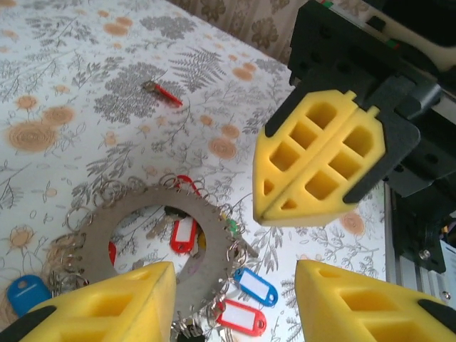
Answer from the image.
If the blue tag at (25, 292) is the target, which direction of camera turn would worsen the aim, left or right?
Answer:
Right
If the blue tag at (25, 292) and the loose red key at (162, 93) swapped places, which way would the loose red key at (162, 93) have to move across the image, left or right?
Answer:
Left
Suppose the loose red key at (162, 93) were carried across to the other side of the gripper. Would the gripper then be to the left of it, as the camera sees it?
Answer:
Yes
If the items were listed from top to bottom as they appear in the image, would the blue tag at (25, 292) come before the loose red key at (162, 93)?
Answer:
No
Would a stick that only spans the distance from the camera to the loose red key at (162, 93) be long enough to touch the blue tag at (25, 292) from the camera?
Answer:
Yes
